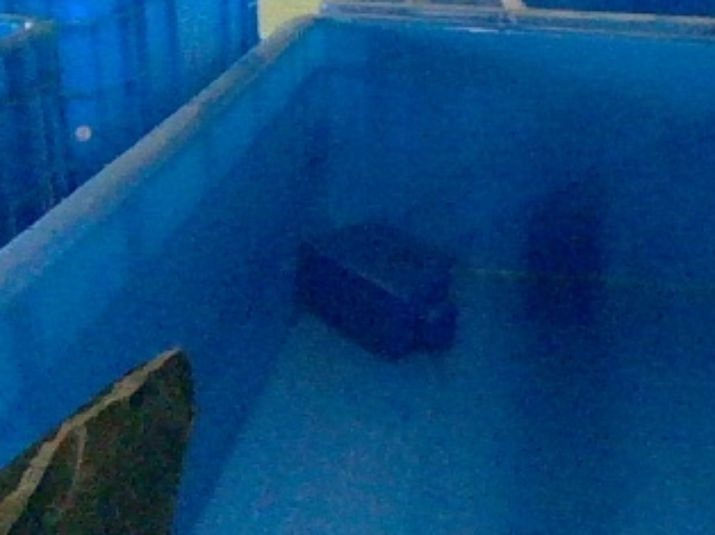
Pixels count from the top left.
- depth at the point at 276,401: 461 mm
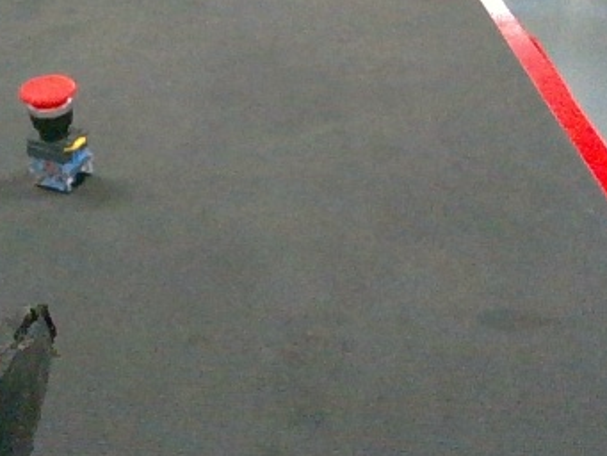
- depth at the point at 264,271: 450 mm
